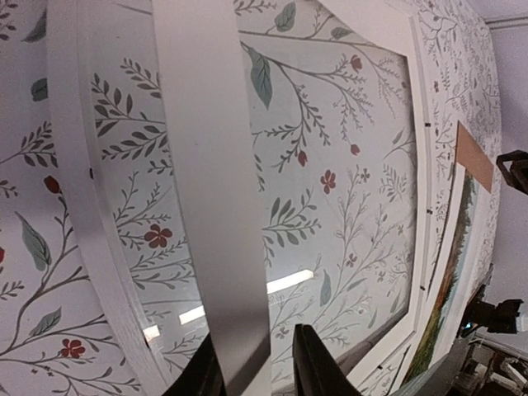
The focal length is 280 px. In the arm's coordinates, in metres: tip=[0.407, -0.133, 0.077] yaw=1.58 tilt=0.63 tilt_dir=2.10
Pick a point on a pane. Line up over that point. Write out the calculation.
Pane: pixel (328, 94)
Where the gripper would land: (262, 336)
Offset right in the picture ≈ 0.108 m
Offset up in the picture ≈ 0.109 m
Picture right, in the arm's axes = (cos(yaw), sin(yaw)) = (cos(1.58), sin(1.58)) = (-0.009, 1.000)
Picture up, in the arm's axes = (-sin(yaw), cos(yaw)) = (-1.000, -0.009)
Move = offset right × picture right + offset up × picture up = 0.108 × (-0.009, 1.000) + 0.109 × (-1.000, -0.009) = (-0.110, 0.107) m
Target = tip + move = (0.407, -0.133) + (-0.110, 0.107) = (0.297, -0.026) m
Distance to move = √((-0.110)² + 0.107²) = 0.153 m
Lined up to begin with (within 0.02 m)? 0.153 ≥ 0.02, so no
